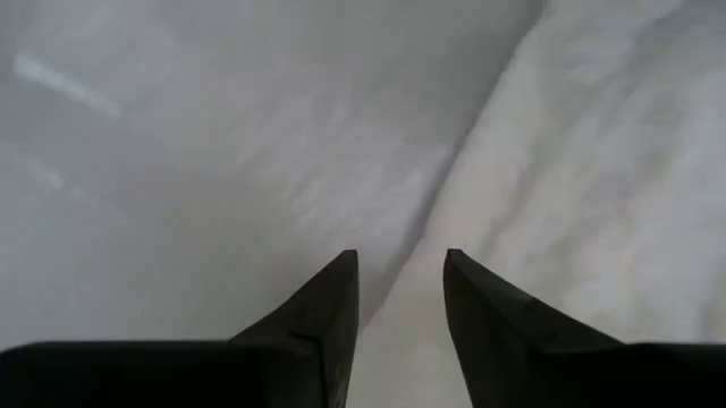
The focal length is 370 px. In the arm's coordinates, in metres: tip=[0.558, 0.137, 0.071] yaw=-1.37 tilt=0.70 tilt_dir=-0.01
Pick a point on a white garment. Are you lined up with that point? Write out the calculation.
White garment: at (581, 203)
Where the gripper would land if lowered straight down: (378, 281)
Offset right in the picture ≈ 0.093 m
Offset up in the picture ≈ 0.036 m
Picture right, in the arm's axes = (cos(yaw), sin(yaw)) = (cos(-1.37), sin(-1.37)) = (0.199, -0.980)
Picture up, in the arm's axes = (-sin(yaw), cos(yaw)) = (0.980, 0.199)
Move = offset right × picture right + offset up × picture up = 0.093 × (0.199, -0.980) + 0.036 × (0.980, 0.199) = (0.054, -0.084) m
New position = tip + move = (0.558, 0.137) + (0.054, -0.084) = (0.612, 0.053) m
Distance to move = √(0.054² + (-0.084)²) = 0.100 m
Lined up (within 0.02 m)? 0.100 ≥ 0.02, so no
